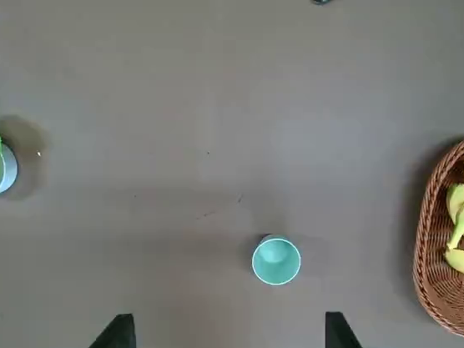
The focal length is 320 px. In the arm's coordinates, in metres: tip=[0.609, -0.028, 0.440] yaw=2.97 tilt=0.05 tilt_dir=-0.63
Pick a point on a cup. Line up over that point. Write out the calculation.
Cup: pixel (277, 261)
Going straight down, the gripper lands at: (257, 208)
Error right in the picture ≈ 0.037 m
Error up in the picture ≈ -0.095 m
Picture right, in the arm's axes = (cos(yaw), sin(yaw)) = (cos(2.97), sin(2.97)) = (-0.985, 0.171)
Picture up, in the arm's axes = (-sin(yaw), cos(yaw)) = (-0.171, -0.985)
Move = error right × picture right + error up × picture up = 0.037 × (-0.985, 0.171) + (-0.095) × (-0.171, -0.985) = (-0.020, 0.100) m
Target = tip + move = (0.609, -0.028) + (-0.020, 0.100) = (0.589, 0.072) m
Length of the move = √((-0.020)² + 0.100²) = 0.102 m
Lined up before the move (within 0.02 m)? 0.102 ≥ 0.02, so no
